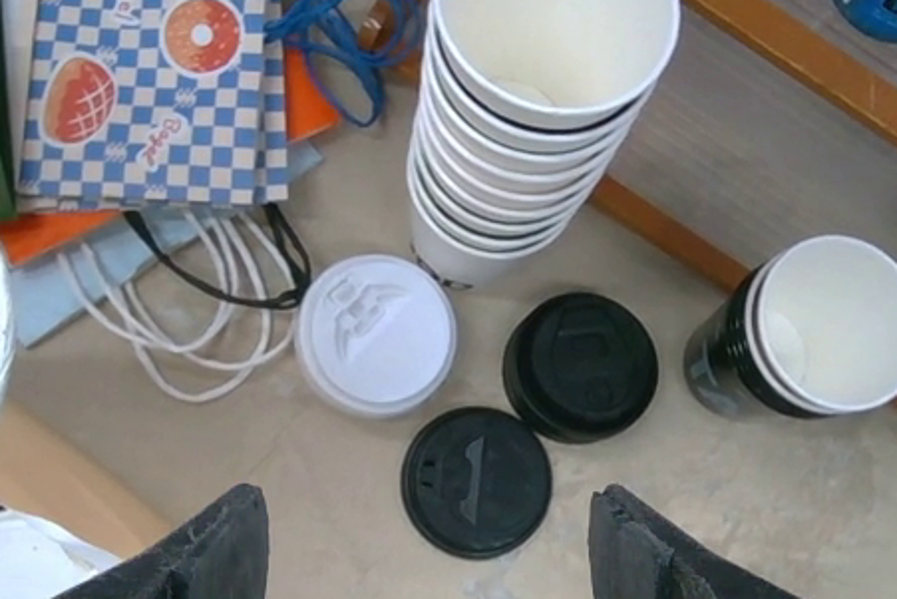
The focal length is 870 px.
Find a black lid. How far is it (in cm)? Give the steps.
Position in the image: (476, 464)
Endpoints: (476, 408), (476, 558)
Size in the image = 558 − 408 = 150 px
Physical size ≈ 8.6 cm
Distance = focal length × physical size / size in the image = 870 × 8.6 / 150 = 49.9 cm
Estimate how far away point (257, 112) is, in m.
0.485
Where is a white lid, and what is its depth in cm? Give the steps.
Position in the image: (376, 321)
Endpoints: (375, 255), (375, 414)
Size in the image = 414 − 255 = 159 px
Physical size ≈ 8.7 cm
Distance = focal length × physical size / size in the image = 870 × 8.7 / 159 = 47.6 cm
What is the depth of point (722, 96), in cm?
57.3
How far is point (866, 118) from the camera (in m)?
0.411
